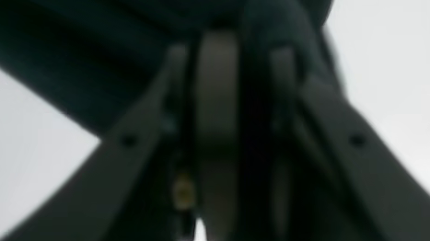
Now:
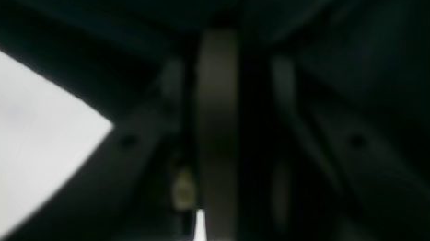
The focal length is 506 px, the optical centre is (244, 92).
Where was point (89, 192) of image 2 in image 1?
on the gripper
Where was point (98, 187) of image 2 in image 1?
on the gripper
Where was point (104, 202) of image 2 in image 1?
on the gripper
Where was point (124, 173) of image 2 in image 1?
on the gripper
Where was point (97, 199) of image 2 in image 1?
on the gripper
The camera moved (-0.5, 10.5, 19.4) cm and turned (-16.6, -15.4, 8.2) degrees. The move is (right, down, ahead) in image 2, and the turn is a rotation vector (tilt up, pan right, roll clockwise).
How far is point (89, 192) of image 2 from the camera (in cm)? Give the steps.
Match in image 1: it moves with the camera, so can't triangulate
Depth ≈ 7.2 cm
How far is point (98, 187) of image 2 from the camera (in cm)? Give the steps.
Match in image 1: it moves with the camera, so can't triangulate
Depth ≈ 7.3 cm
